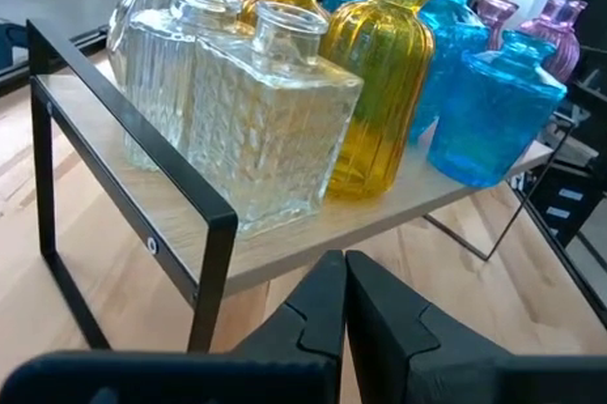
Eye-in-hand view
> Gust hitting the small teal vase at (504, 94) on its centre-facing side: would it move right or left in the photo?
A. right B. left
A
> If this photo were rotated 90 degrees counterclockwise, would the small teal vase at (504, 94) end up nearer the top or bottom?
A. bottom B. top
B
